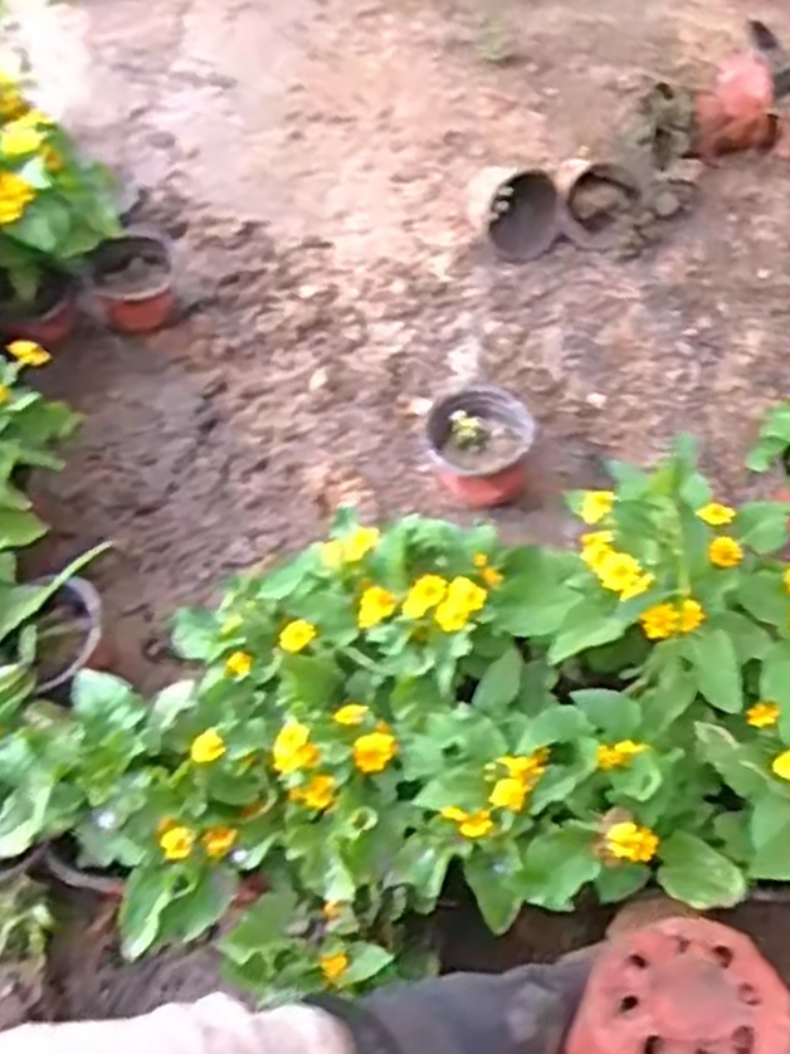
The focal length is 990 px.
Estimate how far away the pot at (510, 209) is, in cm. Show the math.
Endpoints: (517, 168), (517, 263)
True span ≈ 10.5 cm
Apparent span = 263 - 168 = 95 px
Distance from the camera = focal length × true span / apparent span = 990 × 10.5 / 95 = 109.4 cm
